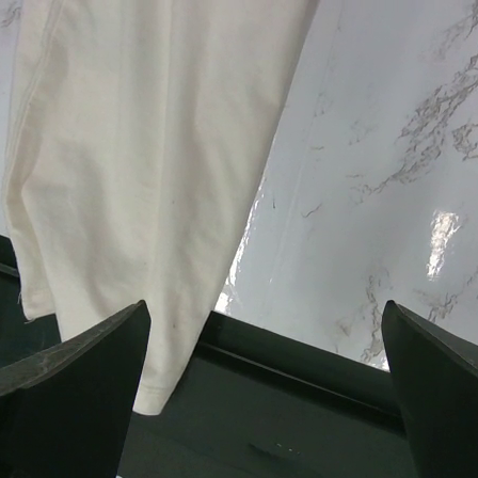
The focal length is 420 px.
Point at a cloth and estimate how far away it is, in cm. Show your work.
Pixel: (146, 107)
Opposite edges: (8, 139), (248, 214)
Span in the image = √((248 − 8)² + (214 − 139)²) = 251 px
Actual span ≈ 15.8 cm
Depth = focal length × actual span ÷ span in the image = 420 × 15.8 ÷ 251 = 26.4 cm
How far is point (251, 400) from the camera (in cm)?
27.1
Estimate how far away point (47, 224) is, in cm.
25.4
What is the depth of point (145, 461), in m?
0.298
